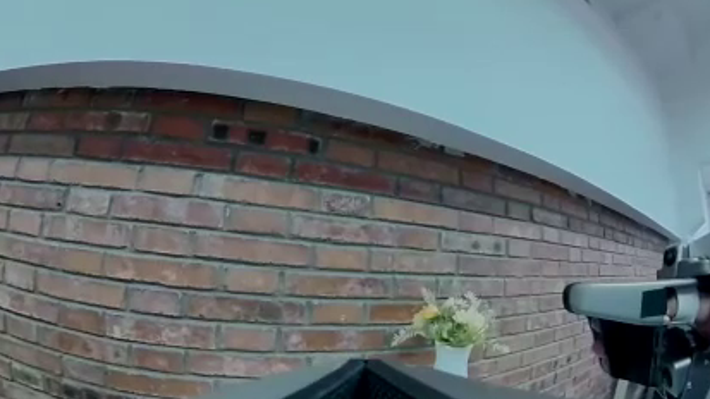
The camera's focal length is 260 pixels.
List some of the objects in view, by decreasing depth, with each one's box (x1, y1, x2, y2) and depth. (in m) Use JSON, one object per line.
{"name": "white vase", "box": [433, 342, 471, 377], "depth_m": 0.477}
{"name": "yellow white flower bouquet", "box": [392, 289, 502, 351], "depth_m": 0.471}

